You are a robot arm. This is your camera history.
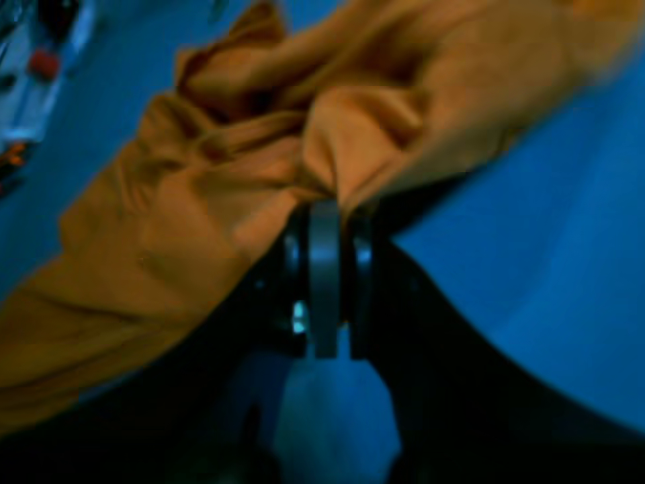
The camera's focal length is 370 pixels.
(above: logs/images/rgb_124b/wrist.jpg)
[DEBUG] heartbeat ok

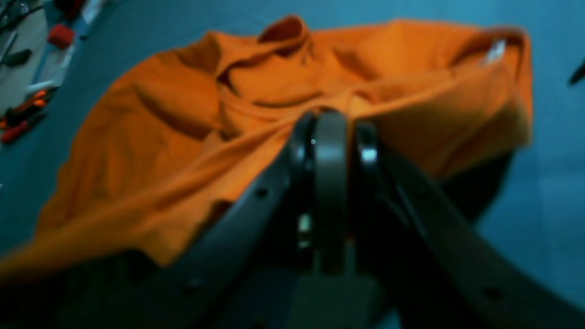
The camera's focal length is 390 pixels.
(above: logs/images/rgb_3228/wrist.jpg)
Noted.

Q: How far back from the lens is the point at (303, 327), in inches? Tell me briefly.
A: Maybe 11.0 inches.
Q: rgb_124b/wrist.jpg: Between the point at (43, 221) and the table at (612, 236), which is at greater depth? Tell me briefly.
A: Probably the point at (43, 221).
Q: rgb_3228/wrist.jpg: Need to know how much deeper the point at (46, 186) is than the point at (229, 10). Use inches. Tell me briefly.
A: Around 5.5 inches, I think.
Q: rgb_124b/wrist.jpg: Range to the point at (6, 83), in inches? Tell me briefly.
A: About 23.7 inches.
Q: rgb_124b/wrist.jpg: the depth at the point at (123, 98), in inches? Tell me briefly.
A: Somewhere near 14.9 inches.
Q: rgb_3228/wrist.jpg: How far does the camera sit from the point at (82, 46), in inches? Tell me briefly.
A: The depth is 27.1 inches.
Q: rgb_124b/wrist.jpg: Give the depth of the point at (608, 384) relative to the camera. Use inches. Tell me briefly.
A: I'd say 5.1 inches.
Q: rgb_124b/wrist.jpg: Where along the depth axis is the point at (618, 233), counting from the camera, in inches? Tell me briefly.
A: It's roughly 5.4 inches from the lens.
